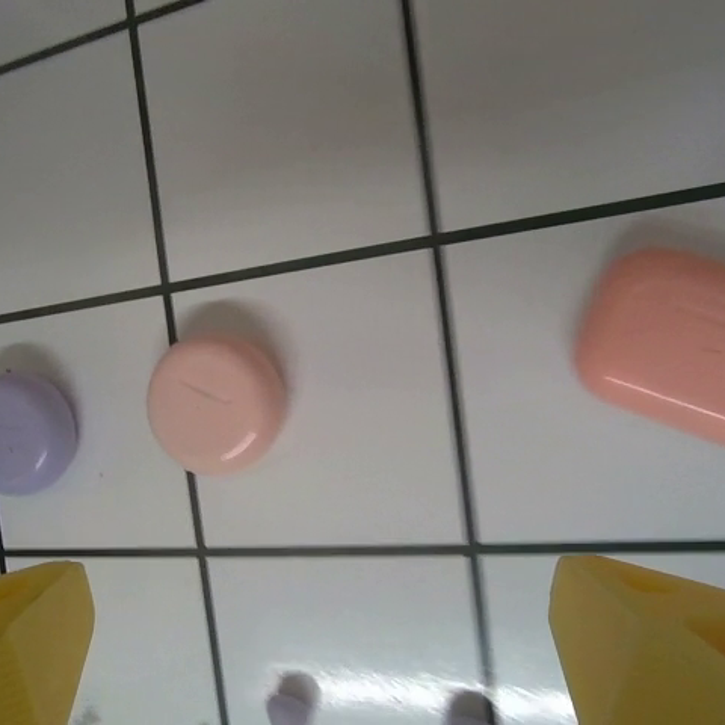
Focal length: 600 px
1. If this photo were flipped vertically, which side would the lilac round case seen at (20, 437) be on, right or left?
left
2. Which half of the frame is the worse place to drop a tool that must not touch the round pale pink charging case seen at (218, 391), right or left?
left
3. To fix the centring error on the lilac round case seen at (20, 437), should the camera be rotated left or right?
left
